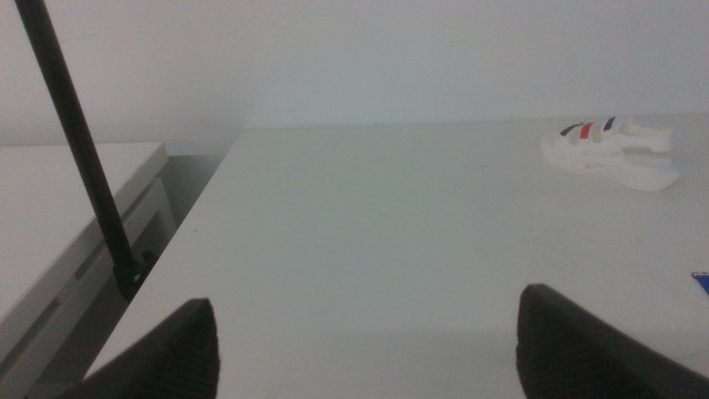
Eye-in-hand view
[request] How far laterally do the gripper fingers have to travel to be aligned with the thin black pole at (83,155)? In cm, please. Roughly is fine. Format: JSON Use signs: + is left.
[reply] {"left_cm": 23}
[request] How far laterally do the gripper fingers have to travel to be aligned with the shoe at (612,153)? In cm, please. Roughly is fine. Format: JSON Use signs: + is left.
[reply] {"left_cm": -24}
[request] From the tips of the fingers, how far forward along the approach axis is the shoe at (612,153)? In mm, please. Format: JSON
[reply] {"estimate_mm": 348}
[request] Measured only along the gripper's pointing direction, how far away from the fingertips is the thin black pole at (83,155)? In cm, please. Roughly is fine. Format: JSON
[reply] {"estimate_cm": 31}
